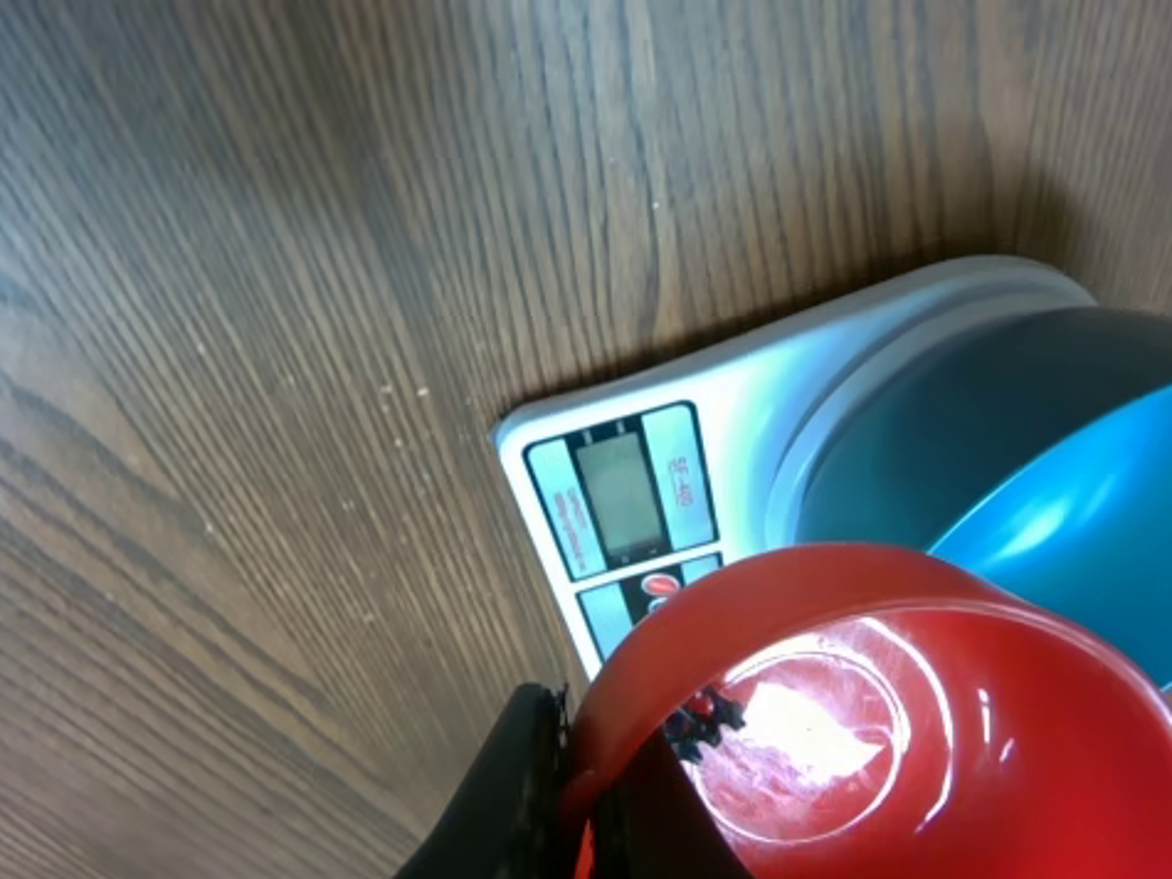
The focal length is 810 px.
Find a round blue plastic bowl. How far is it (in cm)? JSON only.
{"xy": [1118, 458], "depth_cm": 28.3}
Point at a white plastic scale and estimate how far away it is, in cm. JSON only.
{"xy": [657, 460], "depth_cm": 25.9}
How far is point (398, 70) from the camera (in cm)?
18.9
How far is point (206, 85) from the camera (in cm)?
17.9
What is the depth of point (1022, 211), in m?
0.269
